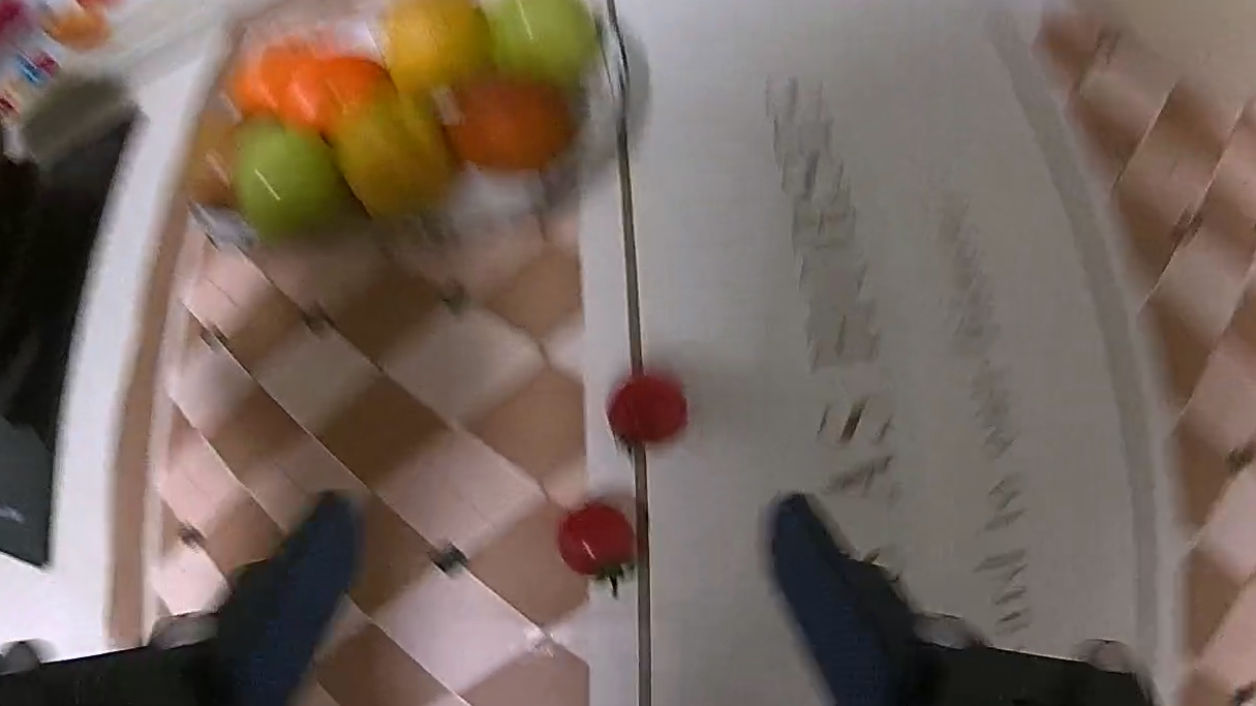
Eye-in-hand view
Operator: Which item is narrower across in real life, the orange @ (x=504, y=125) or the small red fruit @ (x=596, y=535)?
Robot: the small red fruit
Operator: Measured from the camera's view, what's the offset of the small red fruit @ (x=596, y=535) from the orange @ (x=504, y=125) in left/right, up/down and forward/back? Answer in centimetres. No need to be exact.
Robot: right 4 centimetres, down 17 centimetres, back 3 centimetres
